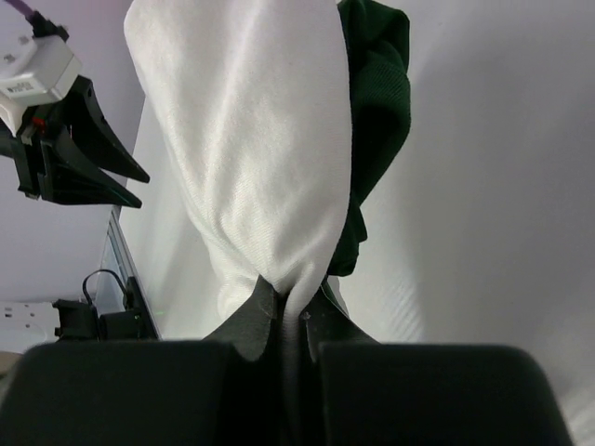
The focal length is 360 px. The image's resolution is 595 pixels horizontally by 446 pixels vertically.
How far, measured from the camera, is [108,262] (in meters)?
0.84

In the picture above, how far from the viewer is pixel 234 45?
107mm

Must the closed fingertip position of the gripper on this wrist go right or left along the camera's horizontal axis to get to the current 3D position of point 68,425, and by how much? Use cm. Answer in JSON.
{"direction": "left", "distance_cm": 1.7}

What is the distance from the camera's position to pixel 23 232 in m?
0.75

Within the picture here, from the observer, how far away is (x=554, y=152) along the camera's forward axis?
0.18m

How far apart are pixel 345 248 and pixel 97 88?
70.5 centimetres

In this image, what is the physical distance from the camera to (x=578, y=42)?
173 millimetres

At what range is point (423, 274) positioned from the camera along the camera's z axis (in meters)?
0.23

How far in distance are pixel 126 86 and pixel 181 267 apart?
39.5 cm

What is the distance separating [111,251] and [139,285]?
0.21 metres

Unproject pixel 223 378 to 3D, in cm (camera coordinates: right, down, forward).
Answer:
(-0.7, 1.4, 3.4)

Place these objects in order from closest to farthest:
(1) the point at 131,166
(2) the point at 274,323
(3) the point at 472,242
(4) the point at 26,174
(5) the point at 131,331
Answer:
(2) the point at 274,323, (3) the point at 472,242, (4) the point at 26,174, (1) the point at 131,166, (5) the point at 131,331

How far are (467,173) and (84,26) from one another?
66.7cm

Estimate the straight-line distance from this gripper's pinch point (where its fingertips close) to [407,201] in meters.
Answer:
0.13

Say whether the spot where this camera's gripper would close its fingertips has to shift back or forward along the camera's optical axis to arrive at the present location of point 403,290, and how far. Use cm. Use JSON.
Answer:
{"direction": "forward", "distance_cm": 9.6}

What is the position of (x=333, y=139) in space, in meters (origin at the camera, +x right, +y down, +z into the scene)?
(0.011, -0.024, 0.103)

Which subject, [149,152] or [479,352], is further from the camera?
[149,152]

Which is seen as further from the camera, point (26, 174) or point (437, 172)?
point (26, 174)

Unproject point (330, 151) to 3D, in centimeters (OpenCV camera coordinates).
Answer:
(1.0, -2.1, 10.4)

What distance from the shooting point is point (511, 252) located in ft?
0.64

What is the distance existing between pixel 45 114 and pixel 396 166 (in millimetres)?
272

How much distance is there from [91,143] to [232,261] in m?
0.29

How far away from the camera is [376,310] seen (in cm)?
26.1

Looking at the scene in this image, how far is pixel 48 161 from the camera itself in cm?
29.3

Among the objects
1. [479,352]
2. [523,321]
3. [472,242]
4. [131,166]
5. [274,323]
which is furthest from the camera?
[131,166]

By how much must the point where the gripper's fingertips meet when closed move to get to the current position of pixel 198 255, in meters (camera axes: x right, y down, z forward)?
(-0.128, 0.021, 0.336)

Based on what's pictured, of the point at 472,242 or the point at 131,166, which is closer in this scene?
the point at 472,242
